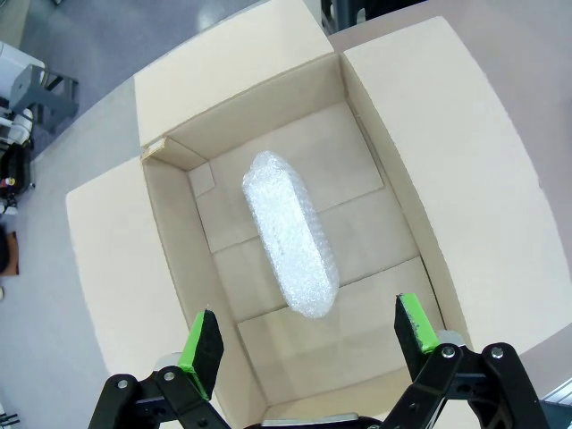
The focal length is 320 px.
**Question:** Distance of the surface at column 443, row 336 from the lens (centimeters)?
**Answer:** 10 cm

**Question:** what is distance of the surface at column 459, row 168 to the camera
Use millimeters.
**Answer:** 257 mm

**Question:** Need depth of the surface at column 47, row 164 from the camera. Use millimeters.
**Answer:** 1748 mm

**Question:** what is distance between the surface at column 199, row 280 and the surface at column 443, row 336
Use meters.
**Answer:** 0.31 m

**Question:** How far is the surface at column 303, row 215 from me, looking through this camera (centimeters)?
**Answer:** 32 cm

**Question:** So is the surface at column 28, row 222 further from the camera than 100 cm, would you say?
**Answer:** Yep

